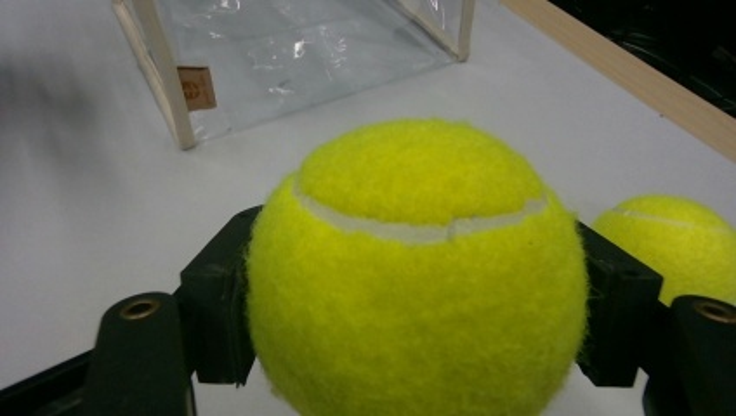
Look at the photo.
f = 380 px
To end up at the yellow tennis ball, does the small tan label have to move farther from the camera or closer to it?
Closer
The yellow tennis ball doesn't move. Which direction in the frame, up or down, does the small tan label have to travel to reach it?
Down
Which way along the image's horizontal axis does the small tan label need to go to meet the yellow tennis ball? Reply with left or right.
Right
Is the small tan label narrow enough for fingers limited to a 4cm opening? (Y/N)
Y
